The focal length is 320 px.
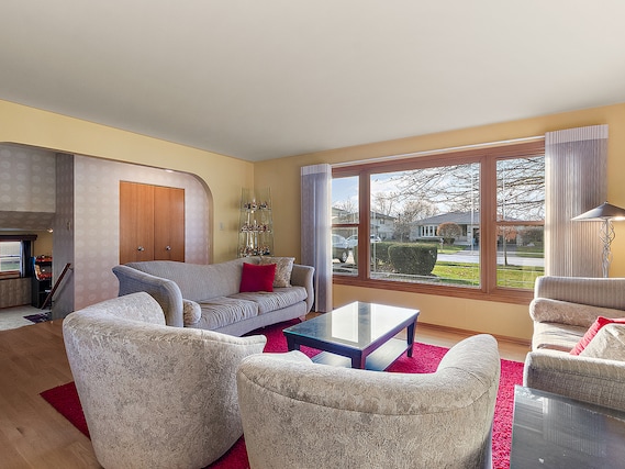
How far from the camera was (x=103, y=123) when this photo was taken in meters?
3.41

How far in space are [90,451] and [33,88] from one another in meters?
2.76

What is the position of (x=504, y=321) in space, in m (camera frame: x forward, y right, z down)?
(3.59, 2.08, 0.94)

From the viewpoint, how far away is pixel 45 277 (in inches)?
236

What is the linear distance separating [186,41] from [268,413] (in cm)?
214

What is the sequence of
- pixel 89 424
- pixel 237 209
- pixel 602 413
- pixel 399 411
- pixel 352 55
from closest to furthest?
pixel 399 411
pixel 602 413
pixel 89 424
pixel 352 55
pixel 237 209

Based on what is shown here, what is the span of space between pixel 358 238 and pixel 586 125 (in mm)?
2660

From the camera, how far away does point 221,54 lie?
214 cm

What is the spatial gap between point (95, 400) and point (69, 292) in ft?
12.8

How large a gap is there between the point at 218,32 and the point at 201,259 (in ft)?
15.5

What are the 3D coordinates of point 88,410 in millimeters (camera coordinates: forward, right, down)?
(1468, -1057, 827)

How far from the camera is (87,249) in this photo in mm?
4474

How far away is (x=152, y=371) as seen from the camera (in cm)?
129

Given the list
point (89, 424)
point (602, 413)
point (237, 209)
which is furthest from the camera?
point (237, 209)

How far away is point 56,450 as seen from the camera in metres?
1.67

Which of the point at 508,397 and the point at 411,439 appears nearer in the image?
the point at 411,439

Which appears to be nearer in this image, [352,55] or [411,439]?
[411,439]

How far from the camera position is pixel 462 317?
12.5 ft

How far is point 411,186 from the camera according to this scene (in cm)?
426

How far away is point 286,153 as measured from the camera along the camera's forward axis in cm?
485

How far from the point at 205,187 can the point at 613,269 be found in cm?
483

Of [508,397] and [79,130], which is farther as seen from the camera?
[79,130]

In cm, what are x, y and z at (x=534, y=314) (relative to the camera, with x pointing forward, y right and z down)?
(262, 175, 63)
